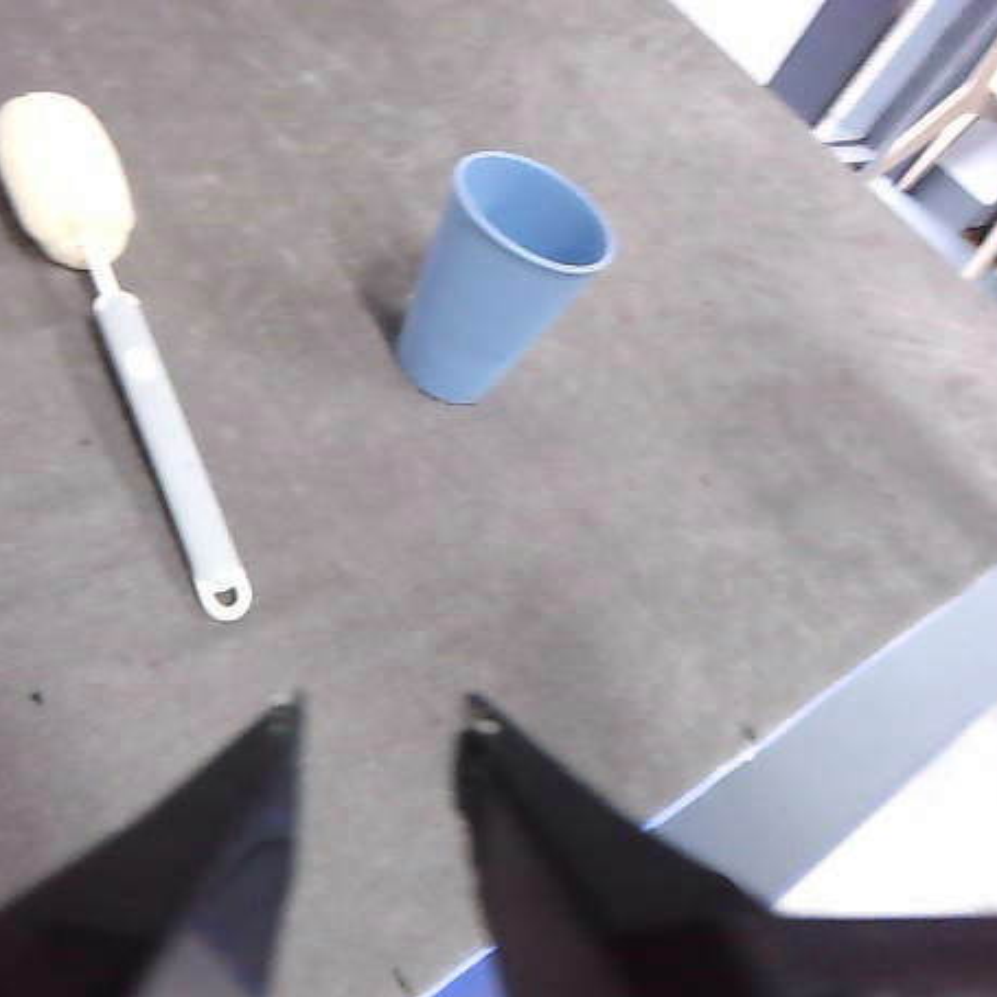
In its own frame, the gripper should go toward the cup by 5.6 cm right and 0.9 cm up.
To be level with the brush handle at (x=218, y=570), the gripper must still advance 26.1 cm.
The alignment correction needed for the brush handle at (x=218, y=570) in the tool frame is 6.7 cm left and 8.4 cm down.
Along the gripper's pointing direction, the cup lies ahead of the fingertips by 37.0 cm.
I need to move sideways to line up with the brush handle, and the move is 6.7 cm left.
